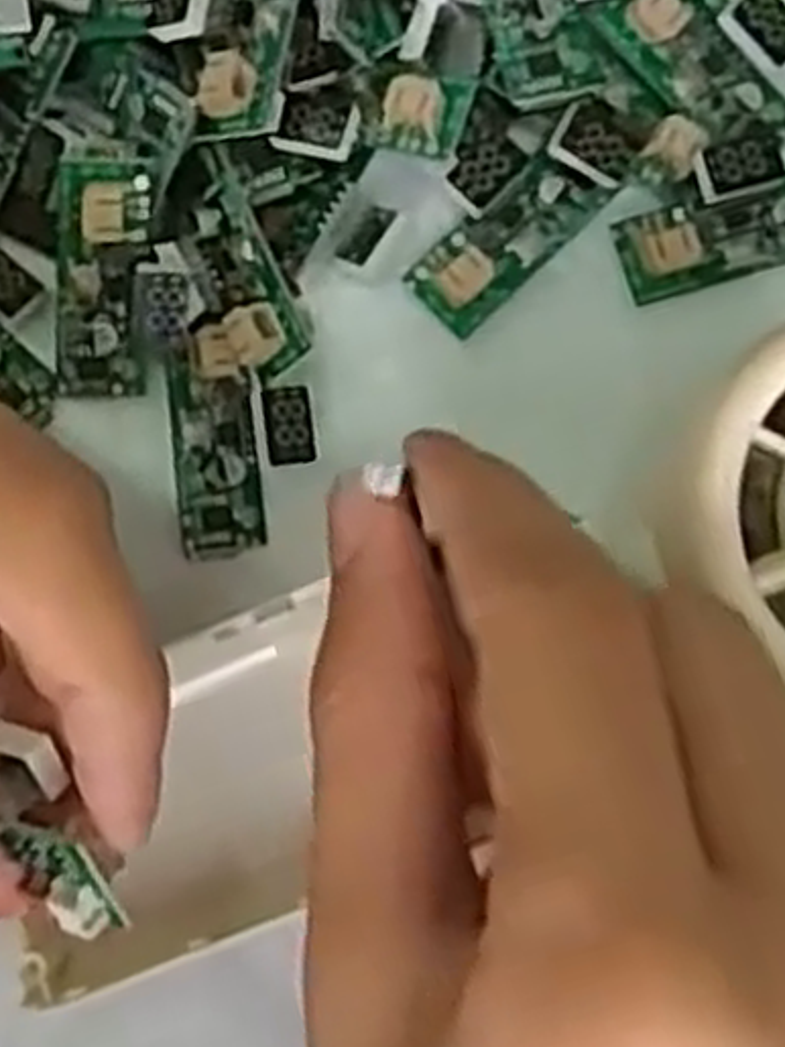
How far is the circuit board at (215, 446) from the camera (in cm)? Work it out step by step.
Endpoints: (184, 355), (203, 561)
Physical size ≈ 3.3 cm
Size in pixels = √((203 - 184)² + (561 - 355)²) = 207 px
Focal length ≈ 1510 px
Depth = focal length × physical size / size in pixels = 1510 × 3.3 / 207 = 24.1 cm
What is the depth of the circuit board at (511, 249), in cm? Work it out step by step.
Endpoints: (431, 315), (581, 175)
Physical size ≈ 3.3 cm
Size in pixels = √((581 - 431)² + (315 - 175)²) = 205 px
Depth = focal length × physical size / size in pixels = 1510 × 3.3 / 205 = 24.3 cm
